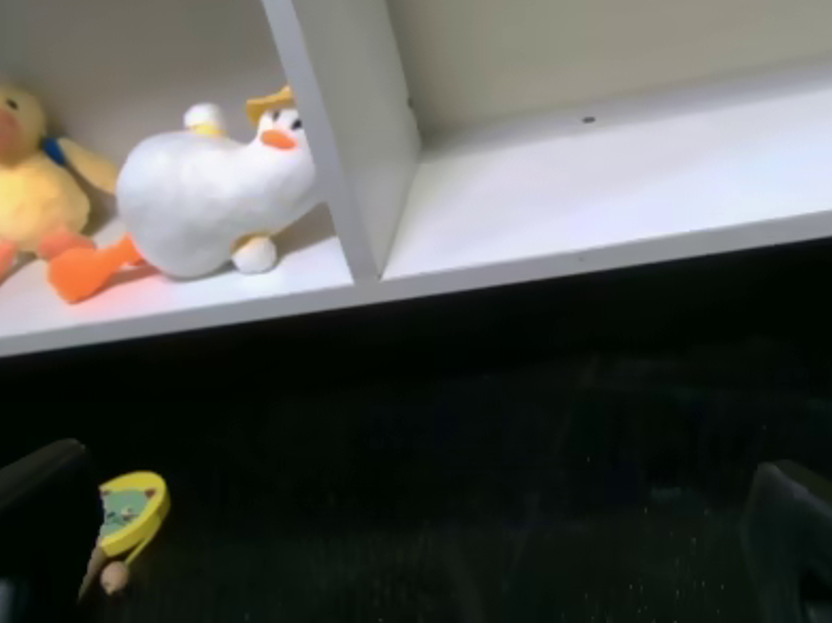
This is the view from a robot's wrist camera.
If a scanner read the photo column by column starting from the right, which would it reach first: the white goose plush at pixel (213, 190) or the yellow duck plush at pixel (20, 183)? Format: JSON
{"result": "the white goose plush"}
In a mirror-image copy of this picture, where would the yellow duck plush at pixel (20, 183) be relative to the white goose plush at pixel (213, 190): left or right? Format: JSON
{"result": "right"}
